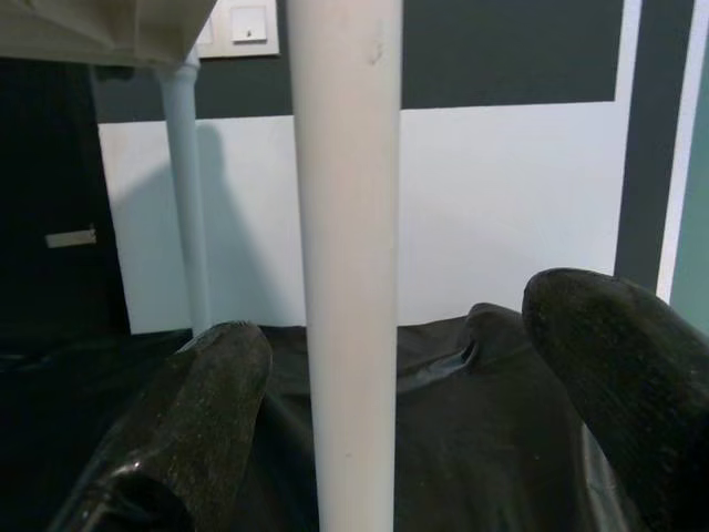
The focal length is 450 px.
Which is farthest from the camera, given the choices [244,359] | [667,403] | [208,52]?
[208,52]

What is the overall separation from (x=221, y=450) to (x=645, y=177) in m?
0.761

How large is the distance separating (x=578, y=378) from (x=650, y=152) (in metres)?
0.719

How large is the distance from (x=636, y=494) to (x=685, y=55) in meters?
0.769

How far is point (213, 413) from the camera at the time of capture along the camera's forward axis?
6.9cm

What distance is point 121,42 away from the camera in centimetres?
28.5

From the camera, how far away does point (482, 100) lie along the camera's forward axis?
0.627 metres

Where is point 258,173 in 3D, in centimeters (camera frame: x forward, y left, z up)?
(62.1, 13.1, 12.0)

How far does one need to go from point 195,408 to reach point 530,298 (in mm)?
72

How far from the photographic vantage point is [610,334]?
72mm

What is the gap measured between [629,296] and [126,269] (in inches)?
27.93

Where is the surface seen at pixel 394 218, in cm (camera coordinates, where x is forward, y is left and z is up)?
(11.5, -1.1, 1.0)

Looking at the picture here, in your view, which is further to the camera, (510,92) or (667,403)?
(510,92)

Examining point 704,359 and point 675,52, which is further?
point 675,52

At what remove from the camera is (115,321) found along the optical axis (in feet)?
2.328

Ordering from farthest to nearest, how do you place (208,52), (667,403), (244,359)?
(208,52) > (244,359) > (667,403)

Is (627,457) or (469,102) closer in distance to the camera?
(627,457)

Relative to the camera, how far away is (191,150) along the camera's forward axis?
0.467m

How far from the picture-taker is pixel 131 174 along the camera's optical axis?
63.6 cm

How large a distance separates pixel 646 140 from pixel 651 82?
0.079 metres

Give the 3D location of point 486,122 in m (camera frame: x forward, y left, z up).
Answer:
(0.633, -0.190, 0.194)

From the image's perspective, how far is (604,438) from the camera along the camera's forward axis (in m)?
0.074

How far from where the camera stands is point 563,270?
93 millimetres
